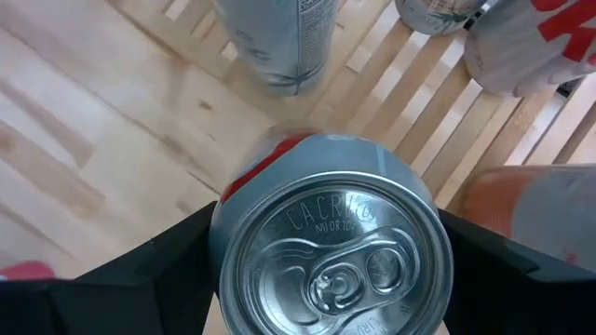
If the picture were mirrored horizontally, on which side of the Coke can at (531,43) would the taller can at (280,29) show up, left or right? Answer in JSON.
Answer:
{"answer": "right"}
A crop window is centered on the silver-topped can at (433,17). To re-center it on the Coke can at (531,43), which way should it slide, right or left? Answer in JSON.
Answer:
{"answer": "right"}
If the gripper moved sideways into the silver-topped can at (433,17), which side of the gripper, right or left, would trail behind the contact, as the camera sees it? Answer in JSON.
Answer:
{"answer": "left"}
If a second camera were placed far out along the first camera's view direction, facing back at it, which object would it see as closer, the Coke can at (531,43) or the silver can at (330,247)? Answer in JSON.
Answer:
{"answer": "the Coke can"}
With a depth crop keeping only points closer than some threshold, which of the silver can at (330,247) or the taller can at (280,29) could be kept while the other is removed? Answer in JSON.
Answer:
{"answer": "the silver can"}
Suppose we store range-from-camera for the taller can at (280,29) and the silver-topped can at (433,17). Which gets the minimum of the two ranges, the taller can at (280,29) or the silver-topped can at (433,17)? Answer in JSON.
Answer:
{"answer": "the taller can"}
